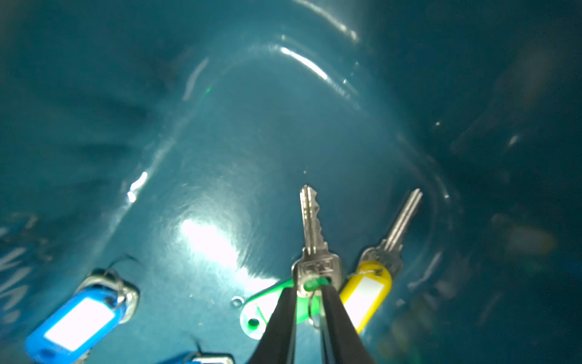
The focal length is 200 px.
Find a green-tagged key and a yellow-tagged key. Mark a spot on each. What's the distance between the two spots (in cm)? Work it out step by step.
Green-tagged key: pixel (259, 306), depth ~ 10.7 cm
Yellow-tagged key: pixel (364, 292), depth ~ 10.8 cm
Difference in the image plane ~ 5.6 cm
Depth difference = 10.8 - 10.7 = 0.1 cm
Distance = sqrt(difference in the image plane**2 + depth difference**2) = sqrt(5.6**2 + 0.1**2) = 5.6 cm
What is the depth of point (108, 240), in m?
0.089
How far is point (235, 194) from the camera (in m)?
0.095
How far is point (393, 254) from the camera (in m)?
0.109
